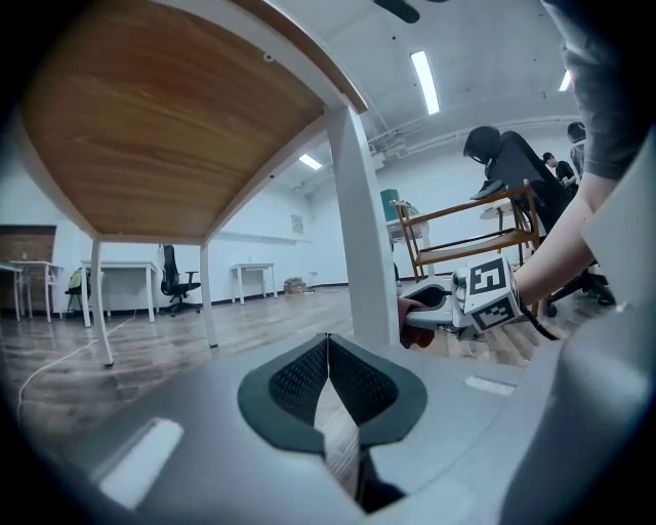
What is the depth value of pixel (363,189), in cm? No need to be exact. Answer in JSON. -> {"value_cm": 19}
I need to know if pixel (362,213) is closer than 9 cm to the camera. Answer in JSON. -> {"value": false}
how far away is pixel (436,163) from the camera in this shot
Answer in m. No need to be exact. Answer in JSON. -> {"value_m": 2.84}
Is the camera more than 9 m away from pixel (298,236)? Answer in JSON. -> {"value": false}
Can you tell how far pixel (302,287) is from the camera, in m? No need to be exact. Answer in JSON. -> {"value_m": 4.06}
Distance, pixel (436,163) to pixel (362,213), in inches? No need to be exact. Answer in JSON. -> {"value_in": 167}
